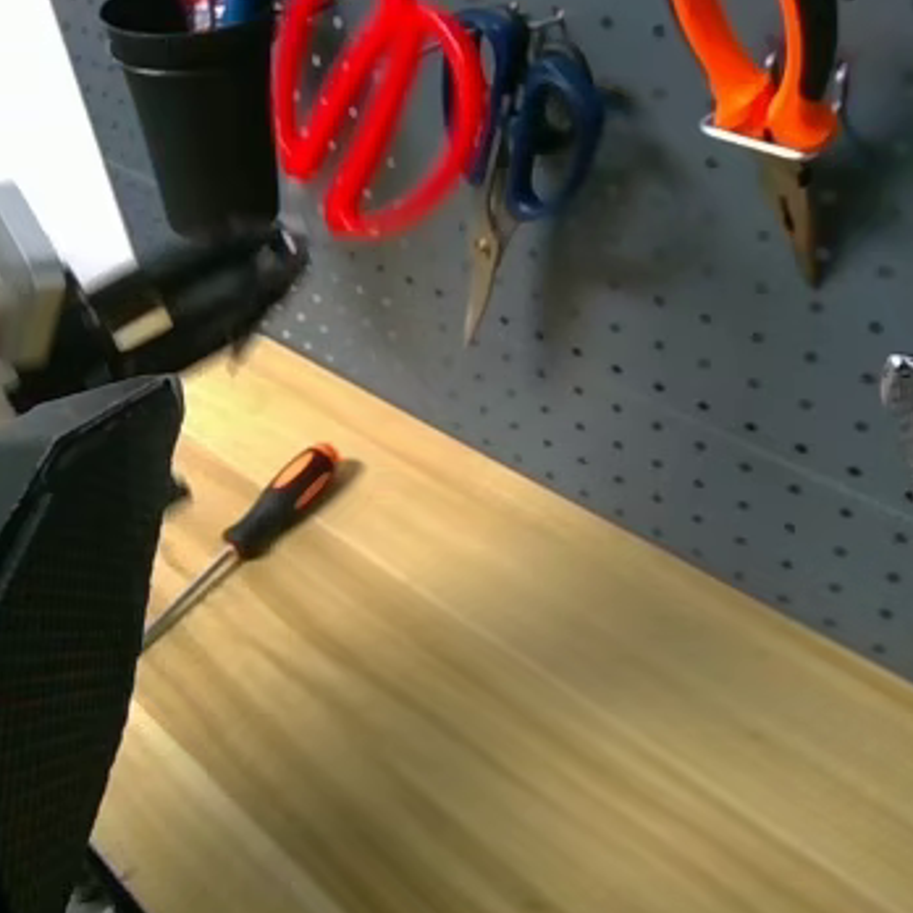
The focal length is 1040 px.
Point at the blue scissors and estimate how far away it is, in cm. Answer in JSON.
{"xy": [544, 106], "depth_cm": 41.8}
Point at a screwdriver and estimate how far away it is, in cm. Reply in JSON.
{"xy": [297, 486], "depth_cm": 60.3}
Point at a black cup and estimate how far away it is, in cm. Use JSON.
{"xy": [200, 85], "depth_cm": 47.7}
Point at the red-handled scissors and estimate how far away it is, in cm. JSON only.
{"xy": [402, 9], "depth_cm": 40.2}
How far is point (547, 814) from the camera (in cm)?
43.4
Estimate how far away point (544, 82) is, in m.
0.40
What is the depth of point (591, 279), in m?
0.50
